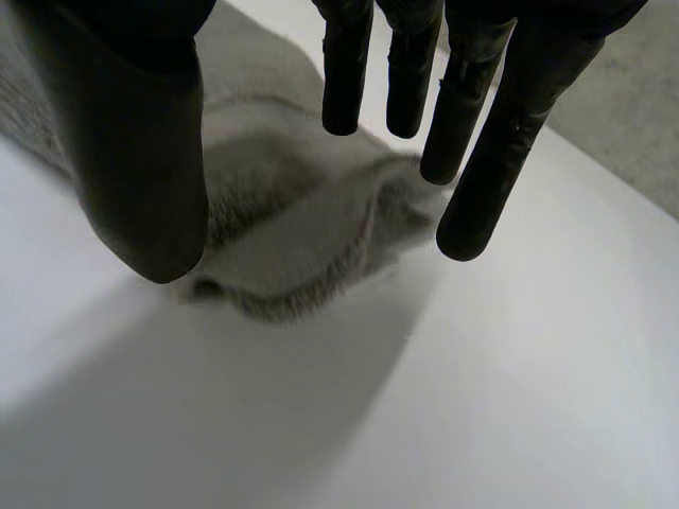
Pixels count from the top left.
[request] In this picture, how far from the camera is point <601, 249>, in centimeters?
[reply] 35.9 cm
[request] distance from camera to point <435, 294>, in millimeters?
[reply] 206 mm
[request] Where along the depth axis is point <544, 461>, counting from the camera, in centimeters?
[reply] 18.0 cm
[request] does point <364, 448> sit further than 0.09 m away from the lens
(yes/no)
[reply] yes
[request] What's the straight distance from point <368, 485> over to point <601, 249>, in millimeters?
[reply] 319 mm
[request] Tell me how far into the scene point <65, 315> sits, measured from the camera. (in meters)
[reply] 0.126 m
